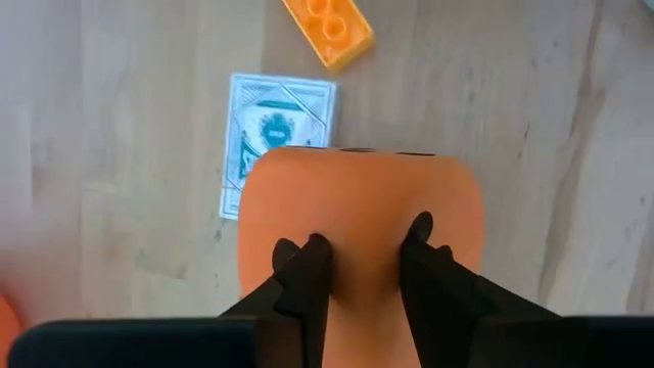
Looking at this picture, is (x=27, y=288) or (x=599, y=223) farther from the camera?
(x=27, y=288)

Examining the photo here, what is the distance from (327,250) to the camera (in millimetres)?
93

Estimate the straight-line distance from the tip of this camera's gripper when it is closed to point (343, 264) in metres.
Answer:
0.016

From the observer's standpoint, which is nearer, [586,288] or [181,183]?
[586,288]

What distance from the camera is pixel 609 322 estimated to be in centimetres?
3.4

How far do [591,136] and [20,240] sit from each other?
1.371ft

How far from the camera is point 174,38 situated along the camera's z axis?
0.733 feet

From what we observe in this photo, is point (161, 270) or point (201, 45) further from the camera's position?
point (161, 270)

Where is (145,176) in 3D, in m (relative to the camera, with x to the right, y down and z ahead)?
(-0.135, -0.008, 0.241)

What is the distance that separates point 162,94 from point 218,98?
0.139 feet

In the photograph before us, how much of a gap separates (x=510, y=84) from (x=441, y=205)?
0.118m

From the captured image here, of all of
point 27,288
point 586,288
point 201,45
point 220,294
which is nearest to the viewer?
point 586,288

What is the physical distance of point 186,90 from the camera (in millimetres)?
227

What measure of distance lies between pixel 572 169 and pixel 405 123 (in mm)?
98

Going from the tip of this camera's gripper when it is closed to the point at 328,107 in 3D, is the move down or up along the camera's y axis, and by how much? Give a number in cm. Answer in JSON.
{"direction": "up", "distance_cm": 6.5}

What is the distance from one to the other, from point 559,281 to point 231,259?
211 mm

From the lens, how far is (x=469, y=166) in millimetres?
197

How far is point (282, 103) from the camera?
0.195 metres

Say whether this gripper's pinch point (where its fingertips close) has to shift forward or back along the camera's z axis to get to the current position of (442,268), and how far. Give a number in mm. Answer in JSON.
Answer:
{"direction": "back", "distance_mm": 32}

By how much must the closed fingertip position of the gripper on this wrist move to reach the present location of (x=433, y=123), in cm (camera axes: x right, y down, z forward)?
(5.2, -5.7, 8.8)

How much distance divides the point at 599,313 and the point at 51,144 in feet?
1.294

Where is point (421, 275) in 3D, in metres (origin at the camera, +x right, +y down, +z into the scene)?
(0.023, 0.022, 0.082)

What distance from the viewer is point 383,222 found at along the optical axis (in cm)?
9.4

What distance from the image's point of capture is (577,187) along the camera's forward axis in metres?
0.187

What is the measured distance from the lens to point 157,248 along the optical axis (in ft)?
0.810

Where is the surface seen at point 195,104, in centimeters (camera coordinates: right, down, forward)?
(-9.2, -5.7, 22.7)

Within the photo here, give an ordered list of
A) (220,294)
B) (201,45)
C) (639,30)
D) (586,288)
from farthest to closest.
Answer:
(220,294) → (201,45) → (586,288) → (639,30)
